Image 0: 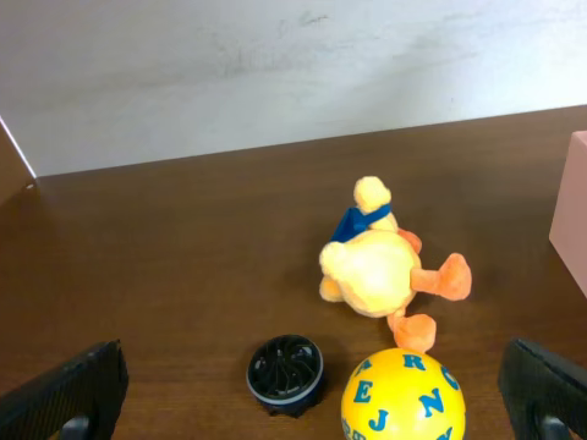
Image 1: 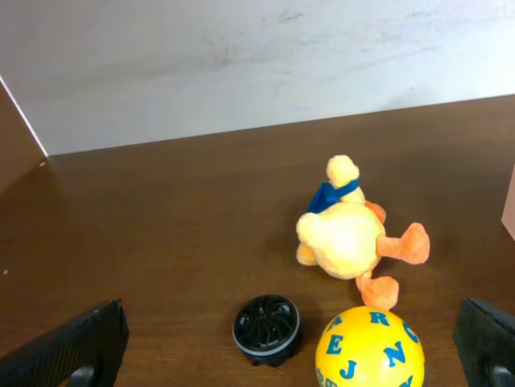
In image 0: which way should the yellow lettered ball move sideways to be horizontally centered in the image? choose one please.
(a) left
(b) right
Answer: a
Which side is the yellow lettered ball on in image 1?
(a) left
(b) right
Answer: b
